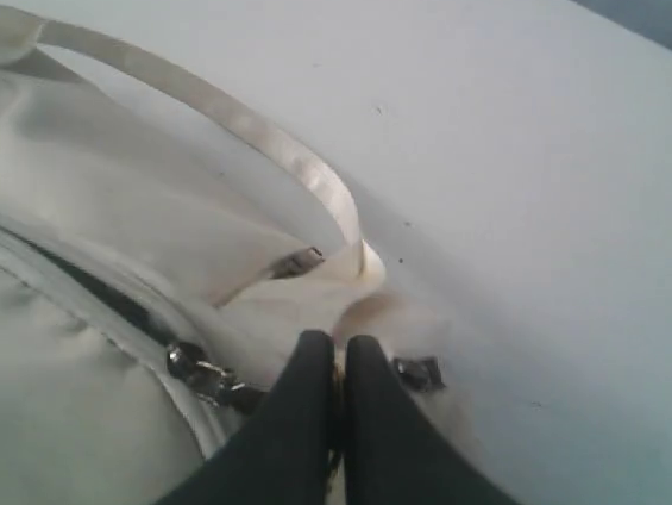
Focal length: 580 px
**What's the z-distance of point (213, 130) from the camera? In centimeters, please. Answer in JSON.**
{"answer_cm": 34.8}

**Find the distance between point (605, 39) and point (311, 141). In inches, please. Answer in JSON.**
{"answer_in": 7.9}

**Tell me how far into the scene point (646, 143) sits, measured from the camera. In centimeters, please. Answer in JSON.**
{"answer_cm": 35.7}

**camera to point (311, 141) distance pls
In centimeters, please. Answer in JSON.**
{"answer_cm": 34.7}

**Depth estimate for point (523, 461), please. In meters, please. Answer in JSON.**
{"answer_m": 0.322}

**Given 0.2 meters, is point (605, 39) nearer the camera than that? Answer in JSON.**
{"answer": false}

